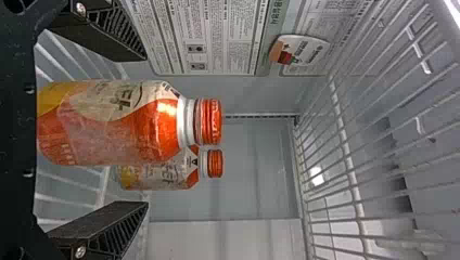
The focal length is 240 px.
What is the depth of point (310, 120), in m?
0.386
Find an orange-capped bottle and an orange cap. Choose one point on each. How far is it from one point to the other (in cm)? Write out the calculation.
Orange-capped bottle: pixel (120, 121), depth ≈ 15.4 cm
Orange cap: pixel (215, 154), depth ≈ 30.0 cm
Gap in the image plane ≈ 6.3 cm
Depth gap = 30.0 - 15.4 = 14.6 cm
Distance = √(gap in the image plane² + depth gap²) = √(6.3² + 14.6²) = 15.9 cm
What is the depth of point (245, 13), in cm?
24.4
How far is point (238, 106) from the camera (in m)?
0.429
